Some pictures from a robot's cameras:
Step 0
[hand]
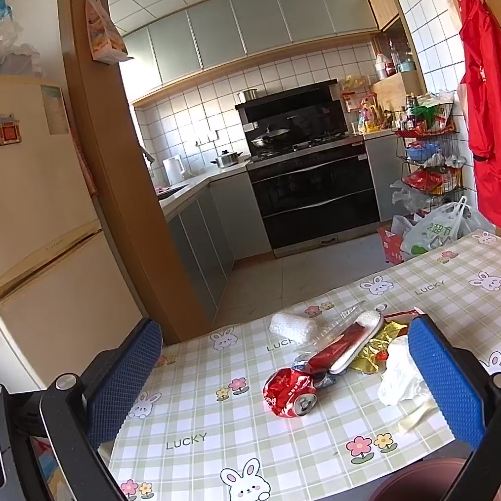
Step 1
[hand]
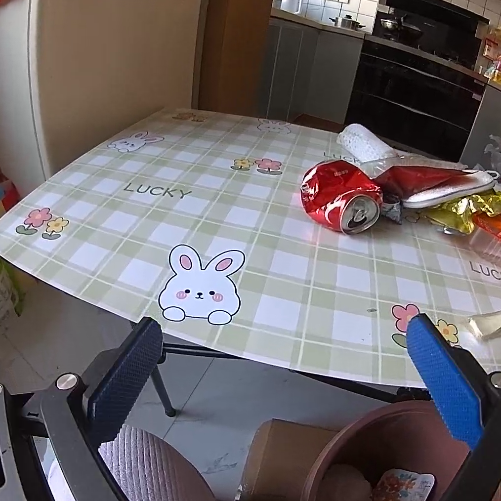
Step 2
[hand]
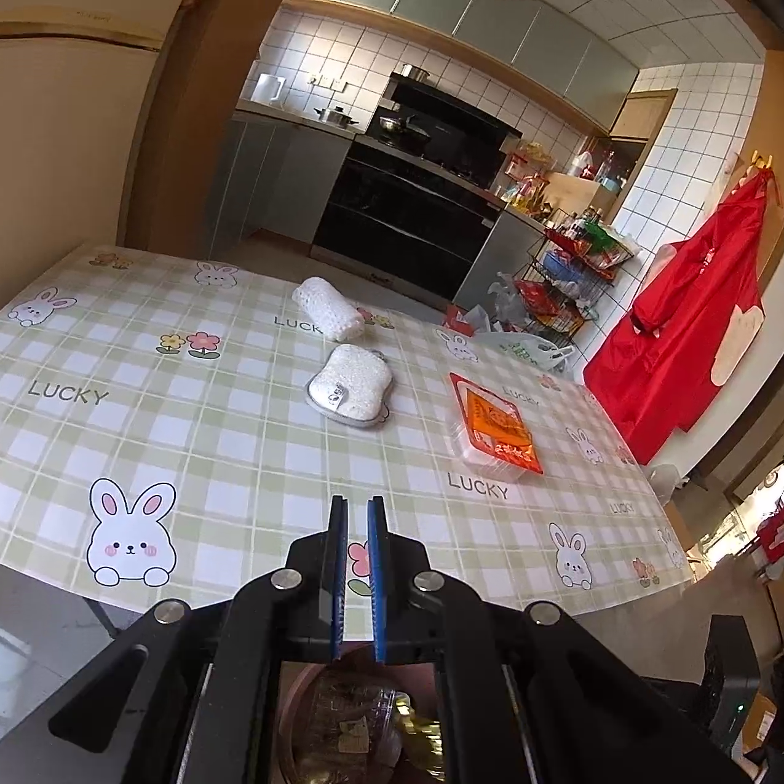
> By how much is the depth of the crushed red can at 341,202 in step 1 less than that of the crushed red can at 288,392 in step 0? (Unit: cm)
19.0 cm
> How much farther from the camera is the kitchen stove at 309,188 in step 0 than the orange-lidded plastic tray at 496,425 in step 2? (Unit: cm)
187.6 cm
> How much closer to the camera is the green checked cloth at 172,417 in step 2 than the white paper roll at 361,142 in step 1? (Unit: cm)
18.9 cm
